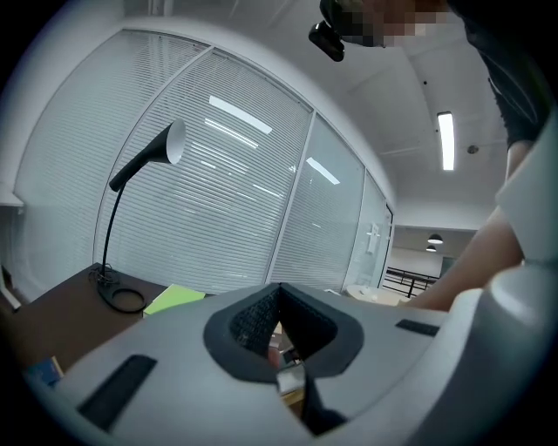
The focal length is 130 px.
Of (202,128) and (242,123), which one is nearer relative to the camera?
(202,128)

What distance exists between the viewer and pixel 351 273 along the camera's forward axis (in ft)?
5.030

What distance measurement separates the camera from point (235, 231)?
0.762m

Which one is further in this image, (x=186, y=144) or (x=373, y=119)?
(x=373, y=119)

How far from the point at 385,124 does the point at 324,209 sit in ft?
7.354

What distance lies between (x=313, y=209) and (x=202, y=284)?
965 millimetres

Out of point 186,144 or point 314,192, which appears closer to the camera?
point 186,144

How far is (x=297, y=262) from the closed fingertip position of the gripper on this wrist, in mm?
957

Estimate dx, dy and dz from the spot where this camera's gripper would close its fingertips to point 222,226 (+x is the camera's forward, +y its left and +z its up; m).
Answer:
(0.610, 0.325, 0.030)

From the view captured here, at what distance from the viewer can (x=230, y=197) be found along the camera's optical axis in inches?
28.75

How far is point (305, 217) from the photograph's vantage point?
102.8 cm

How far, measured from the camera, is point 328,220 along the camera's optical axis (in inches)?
46.63

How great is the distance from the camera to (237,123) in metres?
0.701

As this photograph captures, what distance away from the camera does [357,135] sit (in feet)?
4.955

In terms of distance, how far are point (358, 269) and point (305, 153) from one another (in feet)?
5.535

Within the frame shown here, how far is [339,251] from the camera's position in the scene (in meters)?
1.328

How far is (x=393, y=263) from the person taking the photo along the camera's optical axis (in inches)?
123.41

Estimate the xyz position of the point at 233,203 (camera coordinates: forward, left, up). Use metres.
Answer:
(0.740, 0.262, 0.108)

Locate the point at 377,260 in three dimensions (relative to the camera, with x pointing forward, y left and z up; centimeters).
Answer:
(217.4, -196.2, -77.0)

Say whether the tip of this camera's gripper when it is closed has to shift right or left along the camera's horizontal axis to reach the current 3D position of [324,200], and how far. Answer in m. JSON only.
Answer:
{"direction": "right", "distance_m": 0.413}

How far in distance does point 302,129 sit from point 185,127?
0.941m

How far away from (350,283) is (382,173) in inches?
83.41

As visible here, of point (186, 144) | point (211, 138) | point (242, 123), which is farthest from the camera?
point (242, 123)

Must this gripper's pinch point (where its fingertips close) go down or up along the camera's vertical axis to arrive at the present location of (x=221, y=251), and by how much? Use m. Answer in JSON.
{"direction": "down", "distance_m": 0.119}

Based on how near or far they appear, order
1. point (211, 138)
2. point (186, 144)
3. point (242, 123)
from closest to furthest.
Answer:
point (186, 144) < point (211, 138) < point (242, 123)

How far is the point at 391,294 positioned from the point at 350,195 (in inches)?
53.95

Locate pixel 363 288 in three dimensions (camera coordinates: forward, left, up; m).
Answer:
(1.247, -0.962, -0.761)
